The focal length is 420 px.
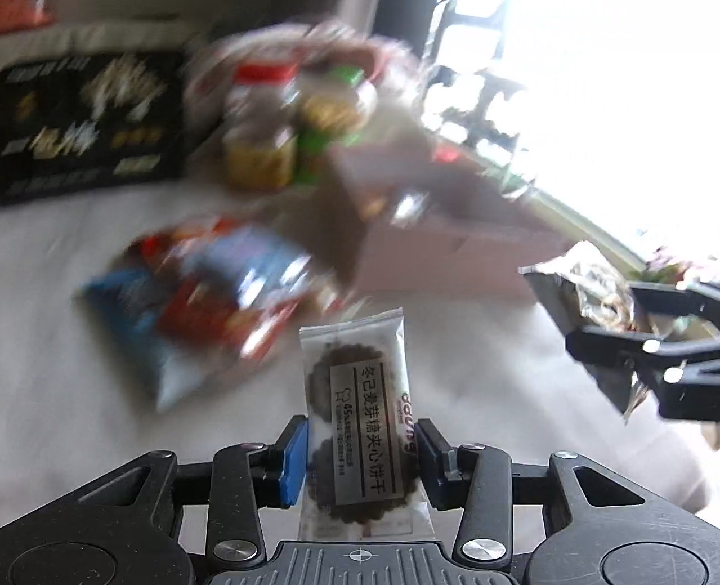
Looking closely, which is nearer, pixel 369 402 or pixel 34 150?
pixel 369 402

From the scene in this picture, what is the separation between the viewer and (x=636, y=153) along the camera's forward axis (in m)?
2.044

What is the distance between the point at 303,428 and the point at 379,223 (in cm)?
21.2

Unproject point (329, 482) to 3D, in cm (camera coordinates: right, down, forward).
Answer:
(-1.0, 6.0, 12.4)

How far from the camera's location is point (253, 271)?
0.268m

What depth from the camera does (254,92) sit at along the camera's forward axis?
1.387 ft

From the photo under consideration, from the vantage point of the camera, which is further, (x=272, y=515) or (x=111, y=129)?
(x=111, y=129)

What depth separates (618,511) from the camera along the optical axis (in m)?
0.061

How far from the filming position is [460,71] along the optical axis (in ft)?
7.899

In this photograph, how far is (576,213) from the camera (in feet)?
7.284

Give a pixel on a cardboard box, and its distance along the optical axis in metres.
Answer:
(442, 236), 0.334 metres

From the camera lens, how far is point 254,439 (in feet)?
0.700

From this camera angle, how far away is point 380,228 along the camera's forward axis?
315 mm

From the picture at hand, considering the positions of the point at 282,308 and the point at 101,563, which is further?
the point at 282,308

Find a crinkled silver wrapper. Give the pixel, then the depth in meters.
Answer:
(583, 293), 0.198 meters

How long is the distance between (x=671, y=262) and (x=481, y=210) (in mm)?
1544

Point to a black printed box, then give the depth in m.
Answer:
(87, 124), 0.373 m

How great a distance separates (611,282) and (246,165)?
388 mm

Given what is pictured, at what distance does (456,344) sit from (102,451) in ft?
0.847

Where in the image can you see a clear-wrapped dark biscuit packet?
(358,405)

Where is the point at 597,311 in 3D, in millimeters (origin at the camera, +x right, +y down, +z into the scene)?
(124, 8, 195)
